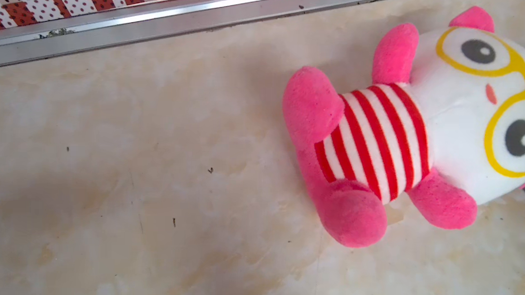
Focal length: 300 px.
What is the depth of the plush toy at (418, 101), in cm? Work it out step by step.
True size ≈ 13.0 cm
Edge pixels: (395, 28), (459, 228)
Size in pixels = √((459 - 395)² + (228 - 28)²) = 210 px
Depth = focal length · true size / size in pixels = 300 · 13.0 / 210 = 18.6 cm
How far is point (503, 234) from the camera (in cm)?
25.0
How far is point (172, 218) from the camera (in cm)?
24.1
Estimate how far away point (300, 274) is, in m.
0.234
